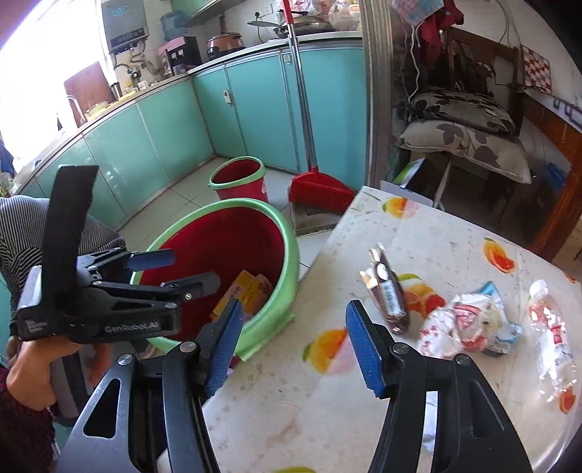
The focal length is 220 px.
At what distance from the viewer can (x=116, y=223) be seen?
1.201 m

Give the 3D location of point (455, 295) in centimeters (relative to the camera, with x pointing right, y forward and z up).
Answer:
(20.2, 21.8, -6.1)

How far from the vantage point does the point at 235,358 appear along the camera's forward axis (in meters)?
0.215

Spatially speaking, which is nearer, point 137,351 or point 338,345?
point 338,345

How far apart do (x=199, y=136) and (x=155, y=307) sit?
169.0cm

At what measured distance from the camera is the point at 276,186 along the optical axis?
3.940 feet

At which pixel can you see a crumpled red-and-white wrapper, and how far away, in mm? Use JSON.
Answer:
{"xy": [462, 324], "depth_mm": 145}

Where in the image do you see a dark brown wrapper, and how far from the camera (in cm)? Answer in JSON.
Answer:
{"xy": [389, 291], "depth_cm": 19.8}

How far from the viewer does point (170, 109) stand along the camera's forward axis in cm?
114.3

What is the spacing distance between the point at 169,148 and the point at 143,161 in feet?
0.671

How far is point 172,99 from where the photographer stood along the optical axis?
111.4 cm

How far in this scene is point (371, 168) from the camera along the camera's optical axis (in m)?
0.631

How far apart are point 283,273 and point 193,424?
7.92 inches

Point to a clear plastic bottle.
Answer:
(549, 335)

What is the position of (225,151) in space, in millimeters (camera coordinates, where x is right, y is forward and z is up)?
(-484, 1493, 692)

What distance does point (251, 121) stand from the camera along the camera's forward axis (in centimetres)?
113.0

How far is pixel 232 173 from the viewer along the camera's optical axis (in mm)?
989

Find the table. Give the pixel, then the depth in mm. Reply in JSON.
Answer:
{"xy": [455, 233], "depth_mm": 276}

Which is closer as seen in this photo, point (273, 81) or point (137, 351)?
point (137, 351)

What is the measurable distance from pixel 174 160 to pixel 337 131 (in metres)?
1.163

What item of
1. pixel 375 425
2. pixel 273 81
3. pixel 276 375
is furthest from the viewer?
pixel 273 81
